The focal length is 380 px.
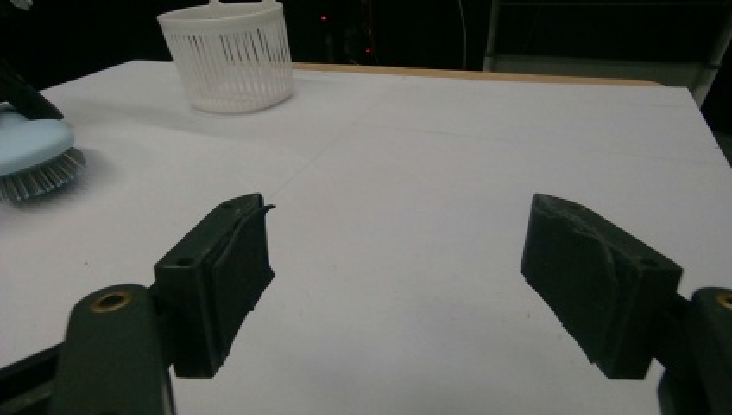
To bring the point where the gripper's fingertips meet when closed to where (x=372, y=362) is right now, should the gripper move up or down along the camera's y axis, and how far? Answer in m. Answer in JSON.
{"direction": "down", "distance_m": 0.058}

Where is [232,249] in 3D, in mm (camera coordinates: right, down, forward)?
(-27, 9, 75)

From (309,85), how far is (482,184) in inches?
11.35

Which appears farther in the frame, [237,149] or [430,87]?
[430,87]

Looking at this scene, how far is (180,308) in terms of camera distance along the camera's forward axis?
67 mm

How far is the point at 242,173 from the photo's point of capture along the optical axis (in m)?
0.29

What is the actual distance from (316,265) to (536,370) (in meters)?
0.12

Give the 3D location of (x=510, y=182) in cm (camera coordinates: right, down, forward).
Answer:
(9.8, -1.7, 25.4)

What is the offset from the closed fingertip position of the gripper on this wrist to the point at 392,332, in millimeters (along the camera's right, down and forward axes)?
(3, 49, 55)

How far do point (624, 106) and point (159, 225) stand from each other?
15.60 inches

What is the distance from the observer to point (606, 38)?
139.1 centimetres

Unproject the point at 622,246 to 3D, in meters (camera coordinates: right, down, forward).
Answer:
(0.049, 0.008, 0.072)

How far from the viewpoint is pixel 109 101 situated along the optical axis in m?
0.47

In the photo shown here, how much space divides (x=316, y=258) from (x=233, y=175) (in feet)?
0.41

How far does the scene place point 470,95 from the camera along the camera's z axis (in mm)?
390

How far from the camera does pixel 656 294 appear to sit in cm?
6.7

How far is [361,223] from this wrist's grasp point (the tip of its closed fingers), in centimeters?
11.9

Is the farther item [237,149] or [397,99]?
[397,99]

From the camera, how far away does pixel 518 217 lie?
0.736 ft

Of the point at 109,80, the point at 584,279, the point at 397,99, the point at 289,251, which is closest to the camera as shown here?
the point at 584,279

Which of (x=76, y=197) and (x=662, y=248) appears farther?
(x=76, y=197)

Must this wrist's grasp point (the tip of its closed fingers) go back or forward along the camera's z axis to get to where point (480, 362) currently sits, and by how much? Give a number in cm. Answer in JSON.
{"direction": "forward", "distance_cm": 4.0}

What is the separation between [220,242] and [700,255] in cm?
23.0

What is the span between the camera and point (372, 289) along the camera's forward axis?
0.19 m

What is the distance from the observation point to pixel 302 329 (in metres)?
0.17

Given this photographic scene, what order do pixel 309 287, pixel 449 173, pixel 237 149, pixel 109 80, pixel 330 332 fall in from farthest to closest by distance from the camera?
1. pixel 109 80
2. pixel 237 149
3. pixel 449 173
4. pixel 309 287
5. pixel 330 332

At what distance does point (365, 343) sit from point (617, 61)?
1.69 metres
